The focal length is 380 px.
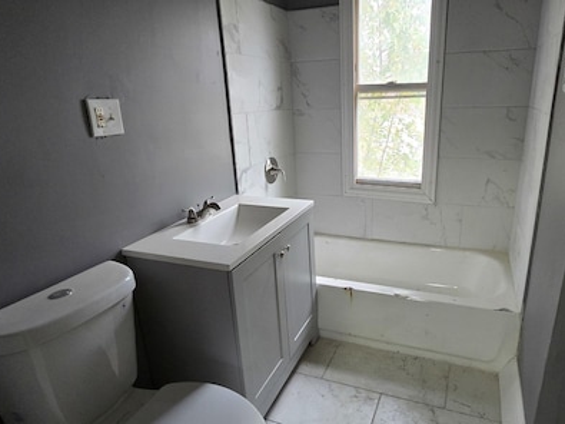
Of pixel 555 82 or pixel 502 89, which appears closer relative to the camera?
pixel 555 82

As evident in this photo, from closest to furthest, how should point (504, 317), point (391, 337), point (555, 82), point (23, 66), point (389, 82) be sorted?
1. point (23, 66)
2. point (555, 82)
3. point (504, 317)
4. point (391, 337)
5. point (389, 82)

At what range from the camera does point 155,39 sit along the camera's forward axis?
1.52m

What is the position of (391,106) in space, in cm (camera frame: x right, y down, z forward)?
(71, -68, 238)

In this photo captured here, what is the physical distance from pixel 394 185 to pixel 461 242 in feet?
1.93

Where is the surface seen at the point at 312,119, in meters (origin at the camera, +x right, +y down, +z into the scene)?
(0.22, -0.64, 2.59)

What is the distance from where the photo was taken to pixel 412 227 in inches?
99.6

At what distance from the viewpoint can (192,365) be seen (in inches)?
58.5

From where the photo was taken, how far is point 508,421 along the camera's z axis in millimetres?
1456

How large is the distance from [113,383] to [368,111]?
2.04 meters

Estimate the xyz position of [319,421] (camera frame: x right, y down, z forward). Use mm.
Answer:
(168, 904, 1615)

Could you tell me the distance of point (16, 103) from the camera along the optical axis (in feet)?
3.64

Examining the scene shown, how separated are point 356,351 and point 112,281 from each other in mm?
1350

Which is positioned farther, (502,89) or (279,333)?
(502,89)

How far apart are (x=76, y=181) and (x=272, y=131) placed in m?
1.34

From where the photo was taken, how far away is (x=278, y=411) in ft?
5.55

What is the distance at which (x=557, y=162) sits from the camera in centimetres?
118

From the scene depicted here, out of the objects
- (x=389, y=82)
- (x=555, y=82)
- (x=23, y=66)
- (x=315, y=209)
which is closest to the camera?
(x=23, y=66)

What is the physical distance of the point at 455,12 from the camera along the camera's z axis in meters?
1.99

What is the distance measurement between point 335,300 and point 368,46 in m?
1.57

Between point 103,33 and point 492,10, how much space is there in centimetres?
188

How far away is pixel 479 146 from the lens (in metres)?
2.16

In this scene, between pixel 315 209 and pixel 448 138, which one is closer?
pixel 448 138
